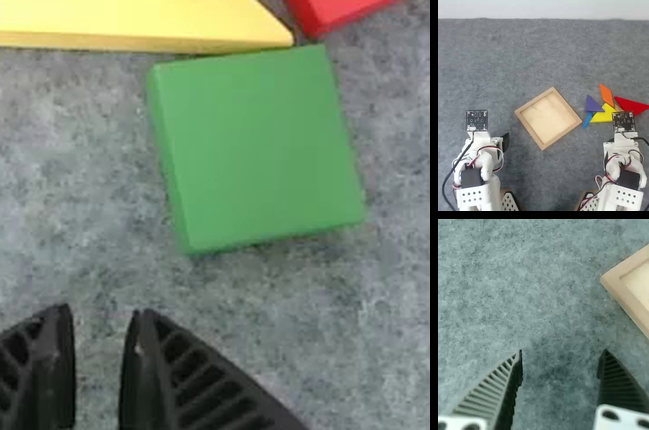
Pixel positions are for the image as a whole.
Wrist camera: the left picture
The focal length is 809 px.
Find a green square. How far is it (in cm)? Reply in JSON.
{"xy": [255, 145], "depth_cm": 15.7}
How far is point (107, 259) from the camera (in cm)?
15.6
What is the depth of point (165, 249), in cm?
15.9
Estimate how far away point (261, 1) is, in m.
0.173
